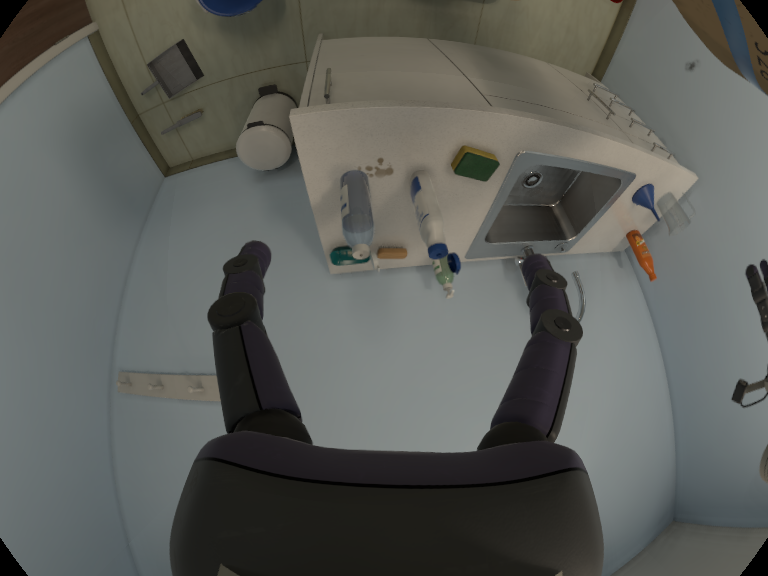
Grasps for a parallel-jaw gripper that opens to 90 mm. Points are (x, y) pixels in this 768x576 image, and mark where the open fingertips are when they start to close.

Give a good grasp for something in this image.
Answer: [[419, 246], [451, 237]]

